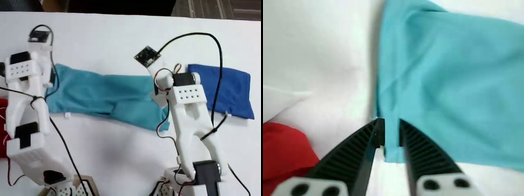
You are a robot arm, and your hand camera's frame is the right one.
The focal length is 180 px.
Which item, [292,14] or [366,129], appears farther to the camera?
[292,14]

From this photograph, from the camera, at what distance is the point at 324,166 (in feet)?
0.275

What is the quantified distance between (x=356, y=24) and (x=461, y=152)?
162mm

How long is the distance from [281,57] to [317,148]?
10.0 centimetres

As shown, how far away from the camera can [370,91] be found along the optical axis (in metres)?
0.184

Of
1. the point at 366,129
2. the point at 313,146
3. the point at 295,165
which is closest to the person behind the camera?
the point at 366,129

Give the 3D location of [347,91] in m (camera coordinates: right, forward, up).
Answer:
(-0.046, 0.185, 0.005)

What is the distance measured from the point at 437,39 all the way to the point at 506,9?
0.212 ft

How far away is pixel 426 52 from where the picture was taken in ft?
0.552

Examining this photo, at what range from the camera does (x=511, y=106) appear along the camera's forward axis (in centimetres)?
17.7

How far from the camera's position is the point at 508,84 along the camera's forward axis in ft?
0.567

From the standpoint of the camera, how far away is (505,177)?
0.193 meters

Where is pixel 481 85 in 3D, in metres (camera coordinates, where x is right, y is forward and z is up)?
(0.083, 0.174, 0.011)

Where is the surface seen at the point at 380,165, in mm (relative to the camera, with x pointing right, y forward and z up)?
(-14, 201, -74)

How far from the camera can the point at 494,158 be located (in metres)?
0.189

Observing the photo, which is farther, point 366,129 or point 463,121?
point 463,121

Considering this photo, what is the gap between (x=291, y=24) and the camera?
6.92 inches

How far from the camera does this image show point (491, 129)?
0.183 meters

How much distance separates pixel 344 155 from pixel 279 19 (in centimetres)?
15.8

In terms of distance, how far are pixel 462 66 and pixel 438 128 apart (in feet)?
0.212

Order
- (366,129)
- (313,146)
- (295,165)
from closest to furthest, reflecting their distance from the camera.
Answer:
(366,129)
(295,165)
(313,146)

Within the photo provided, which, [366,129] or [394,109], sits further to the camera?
[394,109]

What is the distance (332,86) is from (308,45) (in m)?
0.044
